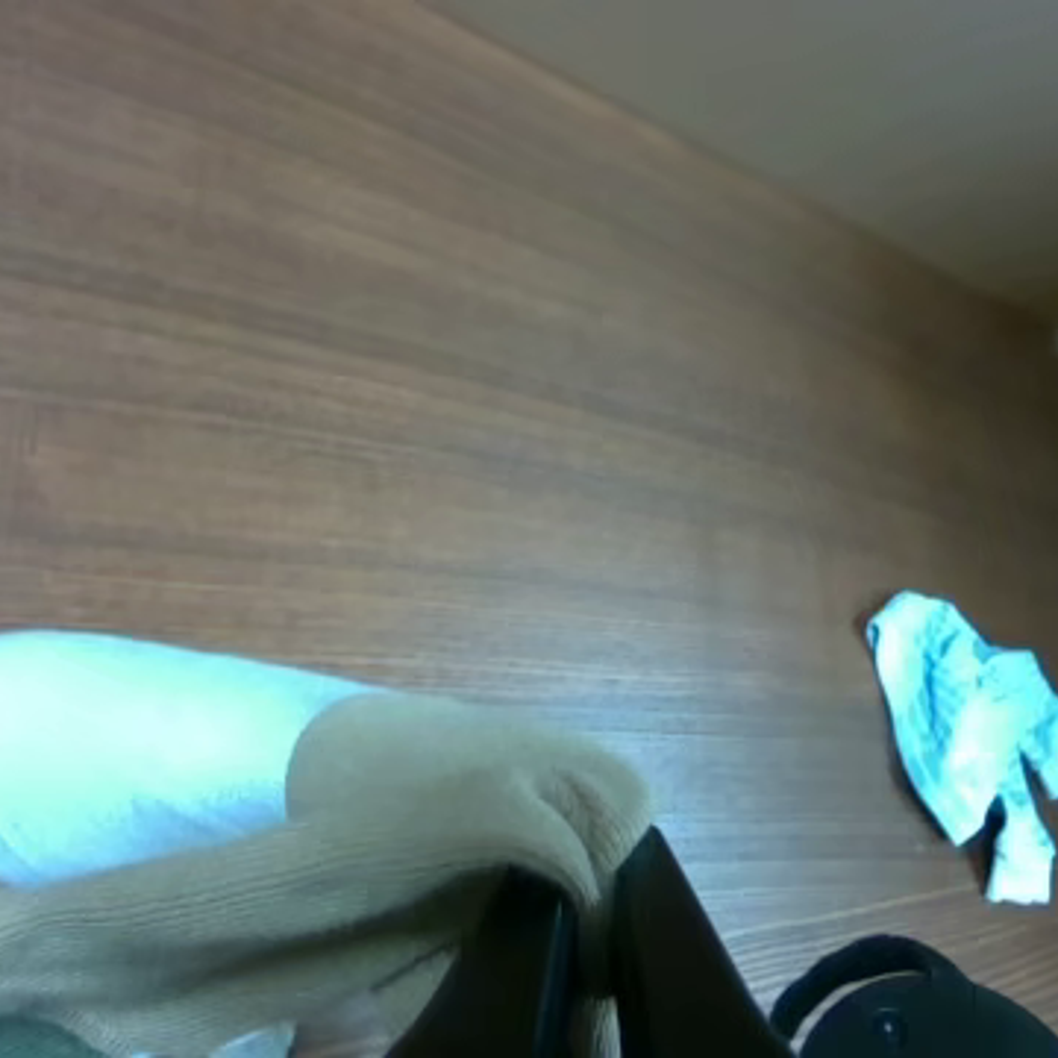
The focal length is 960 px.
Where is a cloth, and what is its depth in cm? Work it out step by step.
Position in the image: (977, 709)
Edge pixels: (894, 597), (1054, 847)
Apparent size = √((1054 − 894)² + (847 − 597)²) = 297 px
Actual size ≈ 20.2 cm
Distance from the camera = focal length × actual size ÷ apparent size = 960 × 20.2 ÷ 297 = 65.3 cm
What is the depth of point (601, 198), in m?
0.577
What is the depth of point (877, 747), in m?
0.589
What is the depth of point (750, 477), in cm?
58.8
